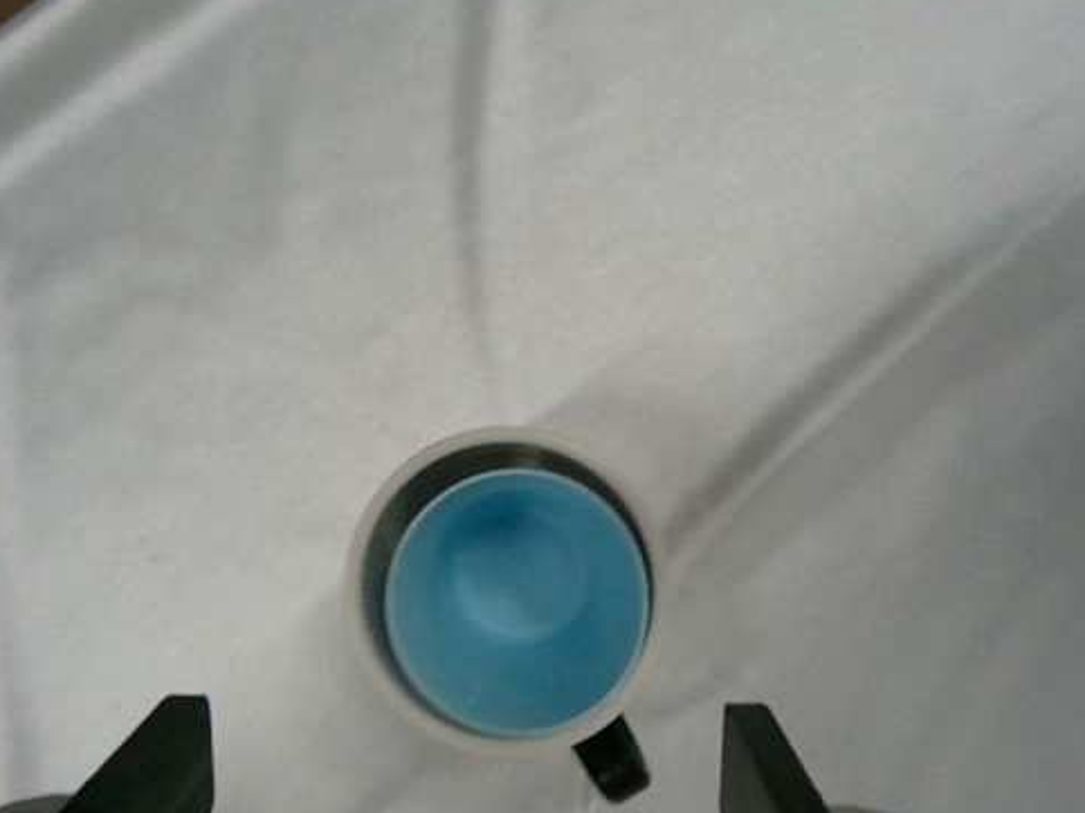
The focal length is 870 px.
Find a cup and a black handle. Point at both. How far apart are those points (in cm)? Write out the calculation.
Cup: at (517, 609), depth ≈ 26.9 cm
Black handle: at (612, 766), depth ≈ 26.3 cm
Gap in the image plane ≈ 5.4 cm
Depth gap = 26.9 - 26.3 = 0.6 cm
Total distance = sqrt(gap in the image plane^2 + depth gap^2) = sqrt(5.4^2 + 0.6^2) = 5.4 cm
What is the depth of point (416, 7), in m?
0.356
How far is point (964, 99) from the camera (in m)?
0.346
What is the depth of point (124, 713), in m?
0.337
